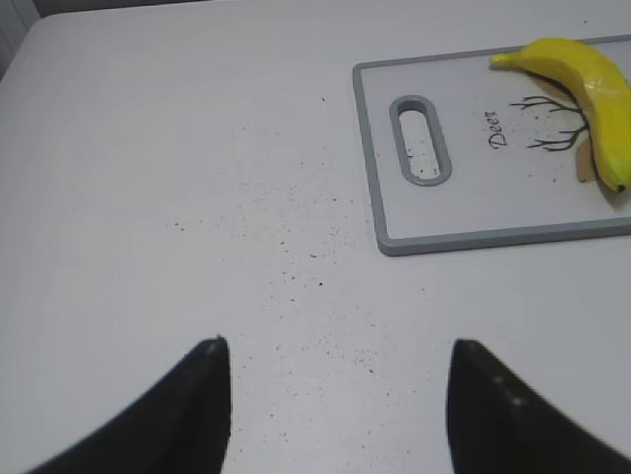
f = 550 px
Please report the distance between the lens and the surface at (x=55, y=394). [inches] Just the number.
14.3
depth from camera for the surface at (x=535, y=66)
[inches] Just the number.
19.3
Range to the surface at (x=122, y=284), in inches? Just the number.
16.2
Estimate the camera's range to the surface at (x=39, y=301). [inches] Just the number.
16.1
